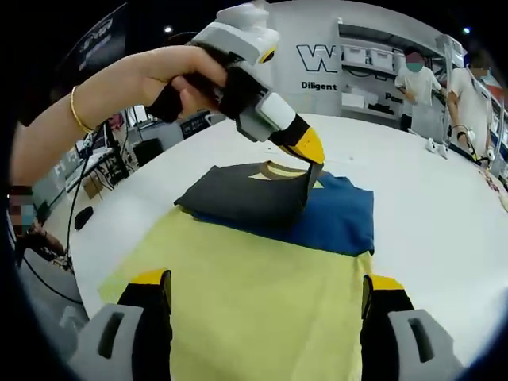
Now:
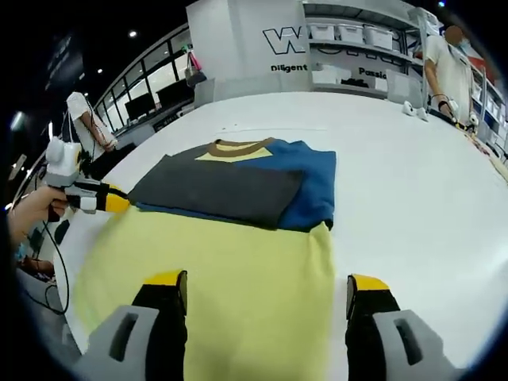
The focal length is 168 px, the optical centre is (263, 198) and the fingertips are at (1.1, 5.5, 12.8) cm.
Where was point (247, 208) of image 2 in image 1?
[295, 231]
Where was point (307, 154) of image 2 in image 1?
[352, 191]
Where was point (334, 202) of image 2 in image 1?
[373, 236]
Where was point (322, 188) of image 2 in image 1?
[364, 223]
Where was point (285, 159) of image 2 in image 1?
[334, 193]
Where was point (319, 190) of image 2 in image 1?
[361, 225]
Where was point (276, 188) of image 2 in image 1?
[325, 217]
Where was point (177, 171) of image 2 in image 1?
[229, 184]
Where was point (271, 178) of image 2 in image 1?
[322, 207]
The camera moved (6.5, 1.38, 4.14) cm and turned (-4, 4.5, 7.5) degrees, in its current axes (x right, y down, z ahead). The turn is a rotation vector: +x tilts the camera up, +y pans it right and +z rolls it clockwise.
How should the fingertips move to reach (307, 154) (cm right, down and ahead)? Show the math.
In image 1: (352, 191)
Lens distortion: too large to triangulate
Depth by eye ≈ 24.1 cm
Right of the camera ≈ 6.6 cm
Down from the camera ≈ -6.7 cm
Offset = (right, down, depth) − fingertips = (6.6, -6.7, 24.1) − (1.1, 5.5, 12.8) = (5.5, -12.2, 11.3) cm
If I closed now, would that point be between the fingertips? no
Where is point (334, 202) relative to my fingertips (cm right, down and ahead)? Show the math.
In image 1: (373, 236)
Lens distortion: too large to triangulate
Depth by eye ≈ 16.3 cm
Right of the camera ≈ 7.3 cm
Down from the camera ≈ 0.3 cm
Offset = (right, down, depth) − fingertips = (7.3, 0.3, 16.3) − (1.1, 5.5, 12.8) = (6.2, -5.2, 3.5) cm
If I closed now, would that point be between the fingertips? no
